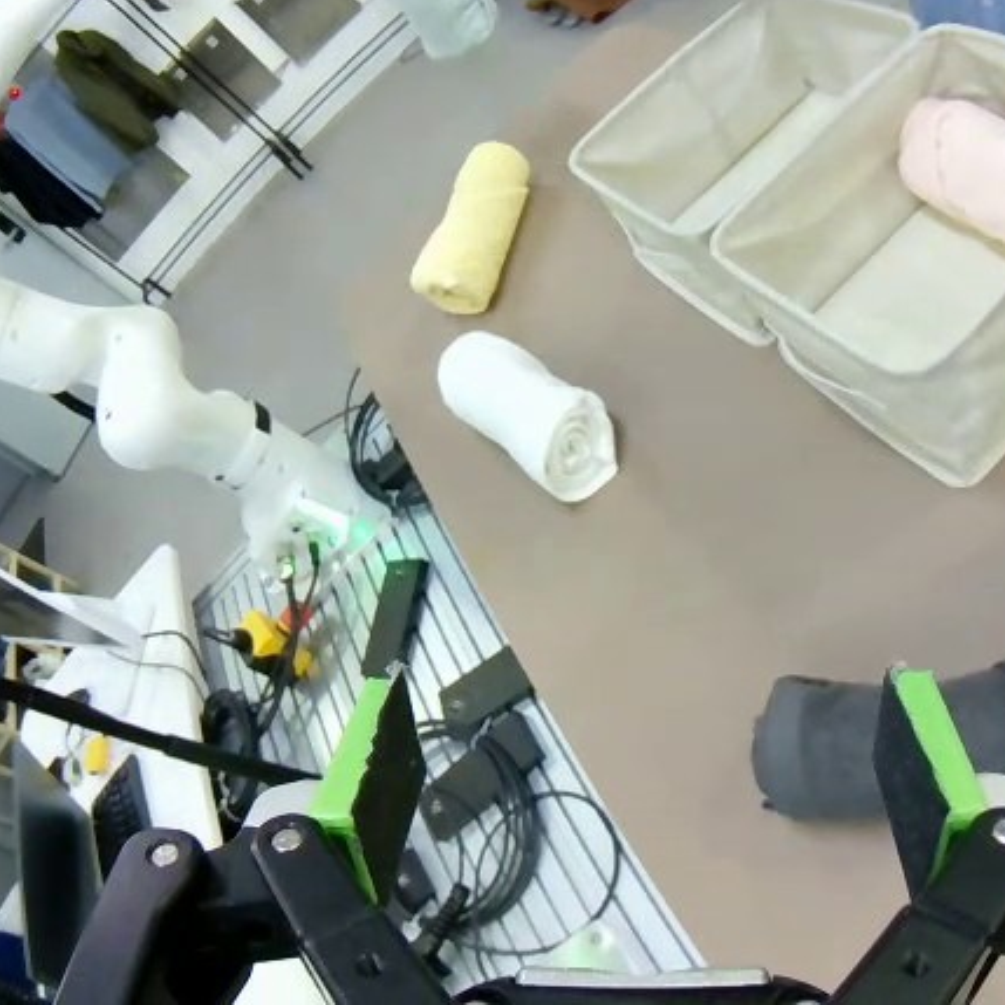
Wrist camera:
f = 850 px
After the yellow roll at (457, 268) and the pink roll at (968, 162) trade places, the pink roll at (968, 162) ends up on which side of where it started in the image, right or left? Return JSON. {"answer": "left"}
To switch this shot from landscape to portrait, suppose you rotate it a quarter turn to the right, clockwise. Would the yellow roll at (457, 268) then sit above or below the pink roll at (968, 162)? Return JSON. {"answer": "above"}
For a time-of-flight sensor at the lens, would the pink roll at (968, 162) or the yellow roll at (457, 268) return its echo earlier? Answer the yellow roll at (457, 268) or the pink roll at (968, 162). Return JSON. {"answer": "the pink roll"}
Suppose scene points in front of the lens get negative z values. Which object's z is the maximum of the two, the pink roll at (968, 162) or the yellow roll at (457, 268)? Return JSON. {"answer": "the pink roll"}
